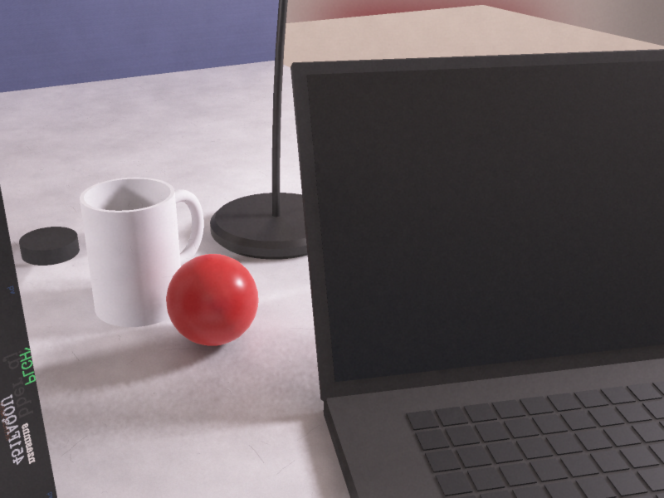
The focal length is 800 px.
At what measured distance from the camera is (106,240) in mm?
580

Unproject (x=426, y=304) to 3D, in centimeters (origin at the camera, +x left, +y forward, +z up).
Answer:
(-6.3, 53.0, -3.7)

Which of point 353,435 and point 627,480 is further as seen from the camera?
point 353,435

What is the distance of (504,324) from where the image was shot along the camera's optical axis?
1.769 ft

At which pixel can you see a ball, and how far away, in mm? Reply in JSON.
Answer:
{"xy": [212, 300], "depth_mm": 550}

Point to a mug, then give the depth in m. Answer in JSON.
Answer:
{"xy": [135, 246], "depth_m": 0.583}

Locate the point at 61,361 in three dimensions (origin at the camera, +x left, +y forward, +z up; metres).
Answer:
(0.193, 0.568, -0.080)

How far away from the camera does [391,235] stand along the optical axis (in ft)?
1.735

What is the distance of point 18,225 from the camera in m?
0.775

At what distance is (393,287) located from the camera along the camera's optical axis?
1.728ft

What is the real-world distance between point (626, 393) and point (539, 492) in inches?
4.76

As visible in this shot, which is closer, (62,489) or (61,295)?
(62,489)

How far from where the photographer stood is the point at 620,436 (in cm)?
48.1

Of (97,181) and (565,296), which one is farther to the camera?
(97,181)

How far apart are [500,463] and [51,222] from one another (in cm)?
51.5

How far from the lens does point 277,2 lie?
1378mm

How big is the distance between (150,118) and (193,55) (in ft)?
0.924

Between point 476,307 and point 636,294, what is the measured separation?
0.387 ft

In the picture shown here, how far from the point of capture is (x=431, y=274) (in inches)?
20.95

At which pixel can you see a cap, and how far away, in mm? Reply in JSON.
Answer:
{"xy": [49, 246], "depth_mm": 701}
